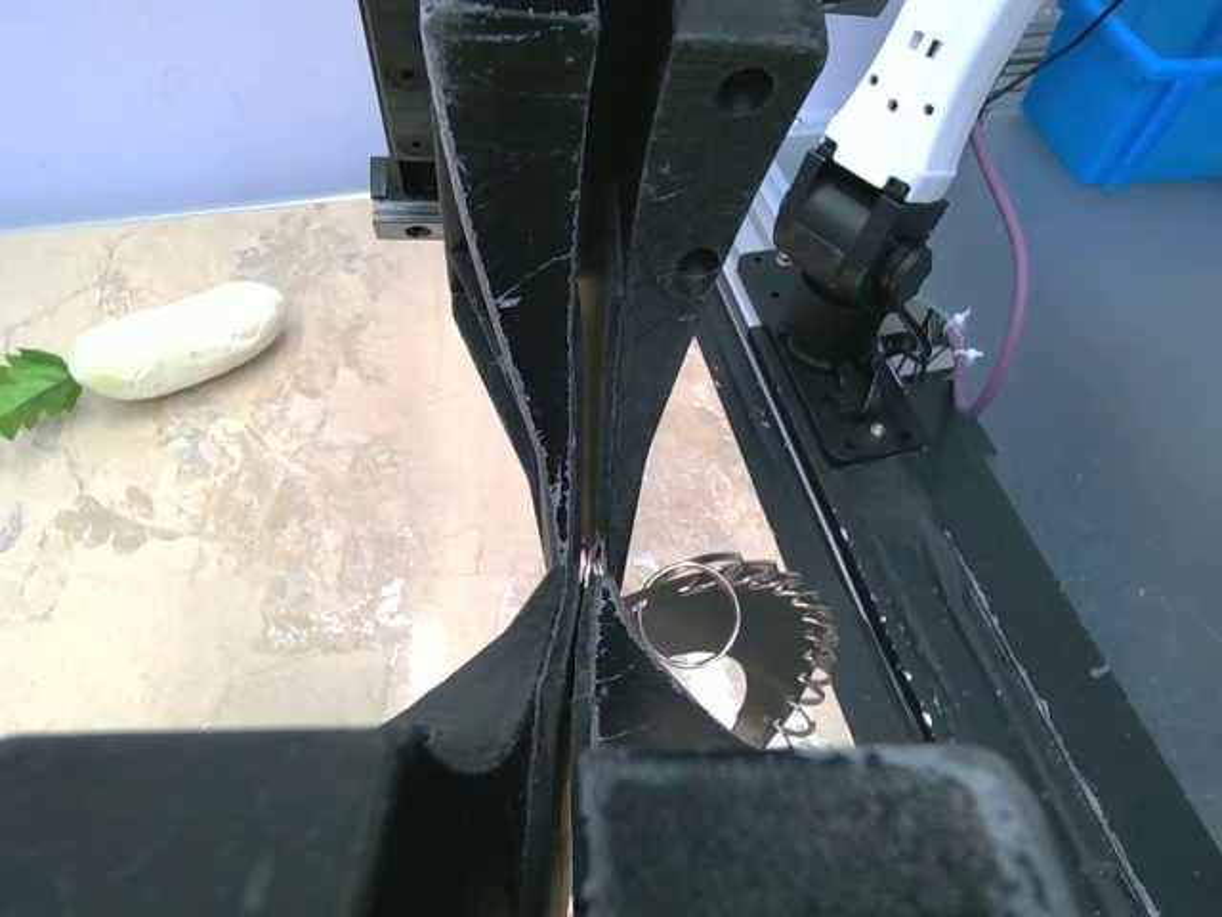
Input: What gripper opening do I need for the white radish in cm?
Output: Edge to edge, the white radish spans 5.0 centimetres.
